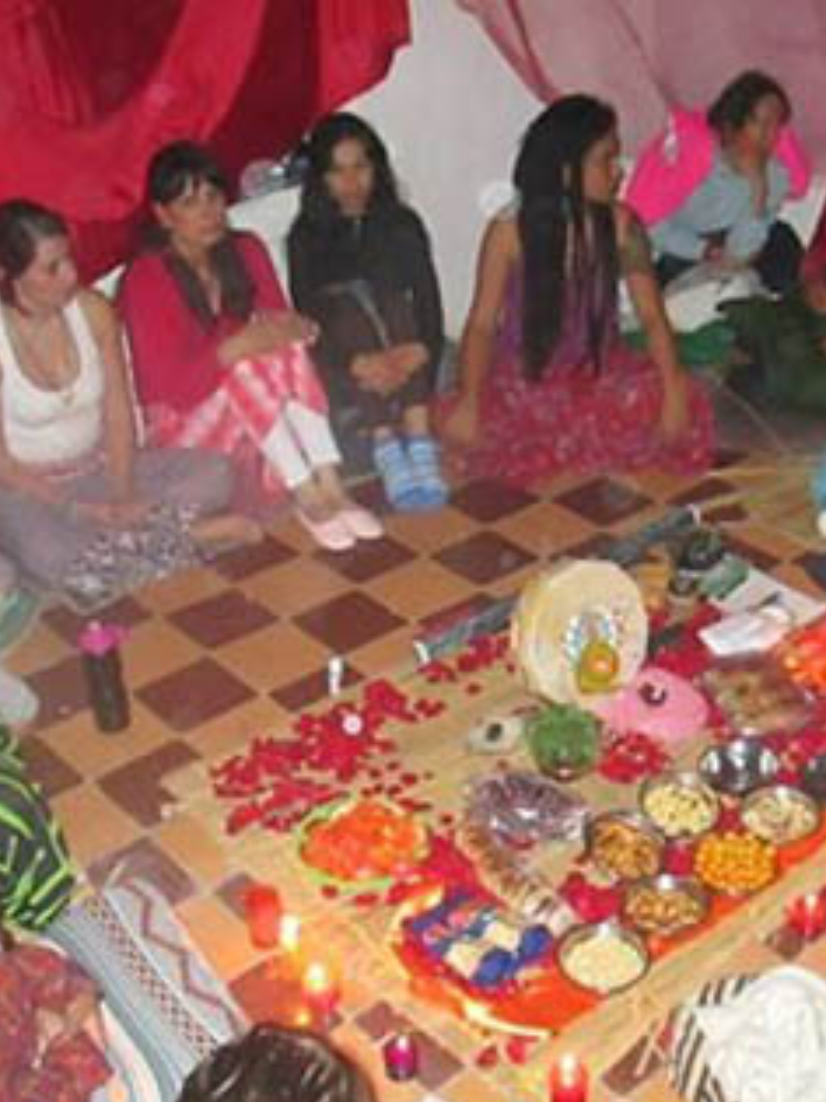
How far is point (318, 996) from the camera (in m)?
3.332
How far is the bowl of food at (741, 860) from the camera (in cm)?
364.3
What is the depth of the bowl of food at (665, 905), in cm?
352.5
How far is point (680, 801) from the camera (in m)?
3.831
